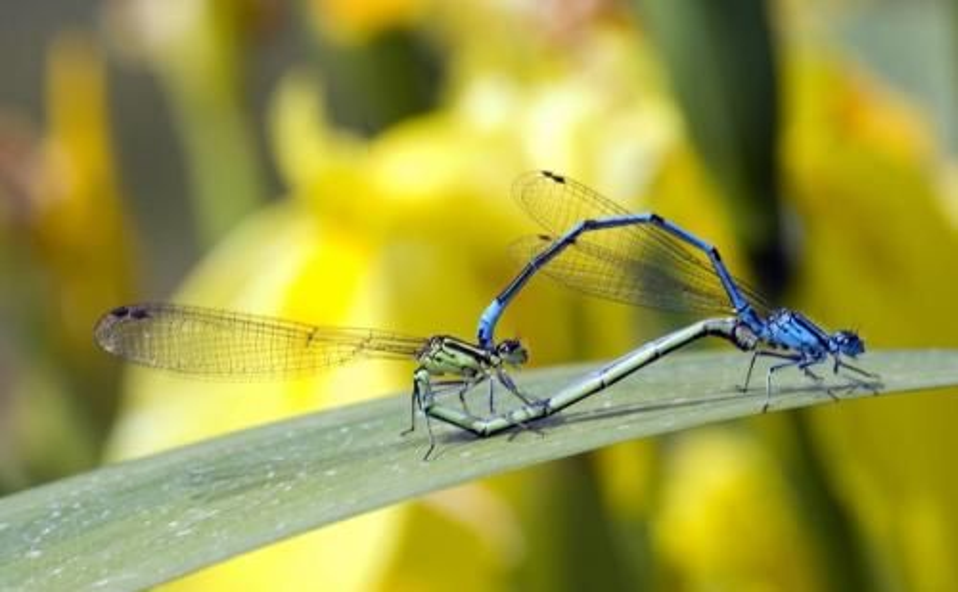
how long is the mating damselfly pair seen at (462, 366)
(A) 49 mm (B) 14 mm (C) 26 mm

A

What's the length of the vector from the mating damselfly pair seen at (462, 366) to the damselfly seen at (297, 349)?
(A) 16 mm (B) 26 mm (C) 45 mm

A

